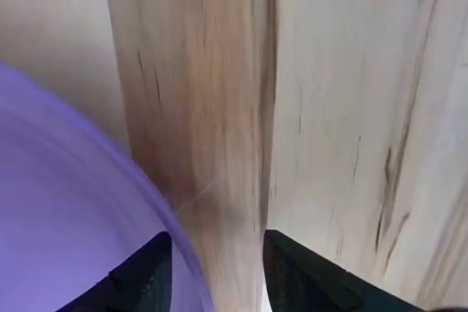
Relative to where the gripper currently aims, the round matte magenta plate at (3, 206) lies 80 mm left and 4 mm up.
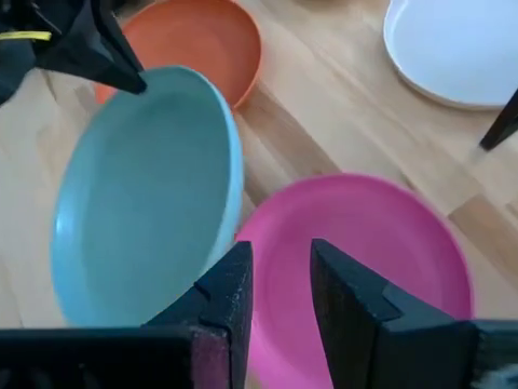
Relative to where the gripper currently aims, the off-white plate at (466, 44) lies 217 mm right and 76 mm up.
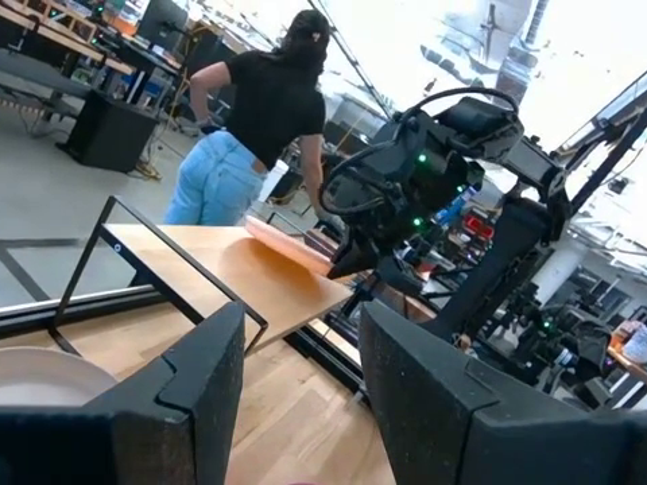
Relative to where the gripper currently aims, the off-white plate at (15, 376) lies 248 mm left and 197 mm down.
